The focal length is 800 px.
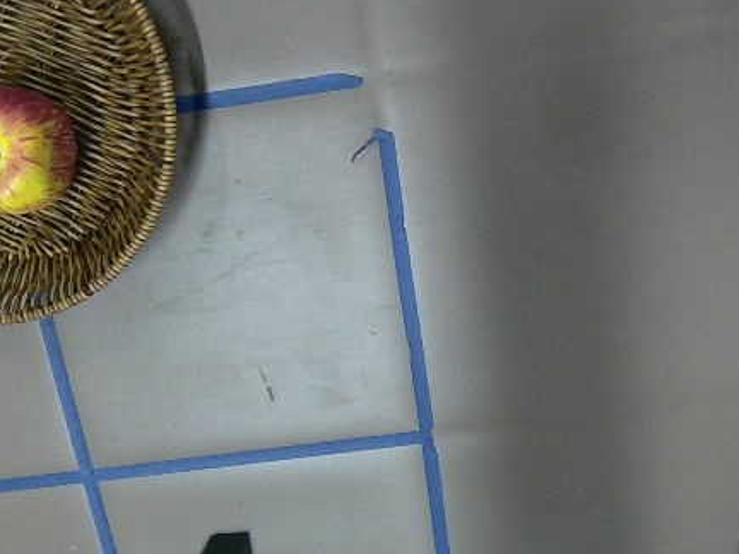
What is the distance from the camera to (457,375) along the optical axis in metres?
0.533

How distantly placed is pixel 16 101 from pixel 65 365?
0.612 feet

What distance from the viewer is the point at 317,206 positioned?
19.94 inches

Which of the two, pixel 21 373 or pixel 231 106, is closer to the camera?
pixel 231 106

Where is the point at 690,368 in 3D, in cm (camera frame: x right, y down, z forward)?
(21.5, 6.1, 52.1)

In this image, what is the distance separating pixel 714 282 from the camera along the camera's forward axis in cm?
50.3

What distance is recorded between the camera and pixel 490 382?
53.3cm

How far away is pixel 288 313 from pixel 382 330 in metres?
0.063

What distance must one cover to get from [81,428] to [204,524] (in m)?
0.110

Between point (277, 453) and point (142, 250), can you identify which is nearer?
point (142, 250)

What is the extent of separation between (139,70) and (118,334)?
0.570ft

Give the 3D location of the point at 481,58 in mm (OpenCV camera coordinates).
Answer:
(66, -129, 473)

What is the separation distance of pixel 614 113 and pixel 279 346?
0.260 m

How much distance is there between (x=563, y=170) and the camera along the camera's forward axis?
0.488 metres

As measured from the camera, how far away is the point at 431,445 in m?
0.550

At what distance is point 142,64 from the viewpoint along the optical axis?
1.548ft

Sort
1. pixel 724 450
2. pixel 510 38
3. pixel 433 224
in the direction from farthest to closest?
pixel 724 450
pixel 433 224
pixel 510 38

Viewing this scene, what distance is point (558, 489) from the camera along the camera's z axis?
0.553 meters

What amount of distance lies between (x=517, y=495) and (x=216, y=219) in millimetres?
280

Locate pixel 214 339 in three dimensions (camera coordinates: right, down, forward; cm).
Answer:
(-10.2, 4.2, 53.7)

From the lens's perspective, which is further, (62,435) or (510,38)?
(62,435)

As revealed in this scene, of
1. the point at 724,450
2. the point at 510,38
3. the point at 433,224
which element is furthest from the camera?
the point at 724,450

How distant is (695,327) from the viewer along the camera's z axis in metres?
0.512
